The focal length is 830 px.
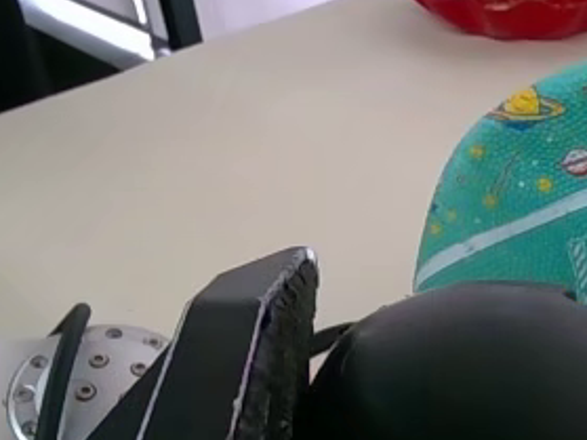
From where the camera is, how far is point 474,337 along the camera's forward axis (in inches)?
3.00

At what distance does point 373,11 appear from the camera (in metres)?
0.81

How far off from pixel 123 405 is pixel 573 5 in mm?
661

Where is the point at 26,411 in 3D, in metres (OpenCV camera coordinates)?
(-0.073, 0.052, 0.235)

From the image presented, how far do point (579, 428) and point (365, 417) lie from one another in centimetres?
1.9

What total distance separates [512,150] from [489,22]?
1.610 feet

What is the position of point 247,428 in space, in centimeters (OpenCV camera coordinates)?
(-0.4, 1.7, 6.7)

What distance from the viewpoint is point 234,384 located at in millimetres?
68

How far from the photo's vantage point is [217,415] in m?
0.07

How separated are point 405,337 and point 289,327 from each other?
0.039ft

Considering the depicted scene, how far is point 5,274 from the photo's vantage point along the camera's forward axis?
1.598 ft

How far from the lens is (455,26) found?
74.1 centimetres

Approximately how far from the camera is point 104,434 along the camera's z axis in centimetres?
6.7

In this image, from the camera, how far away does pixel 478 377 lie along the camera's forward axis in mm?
72

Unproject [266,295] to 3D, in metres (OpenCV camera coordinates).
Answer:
(-0.002, 0.007, 0.079)

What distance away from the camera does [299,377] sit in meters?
0.09
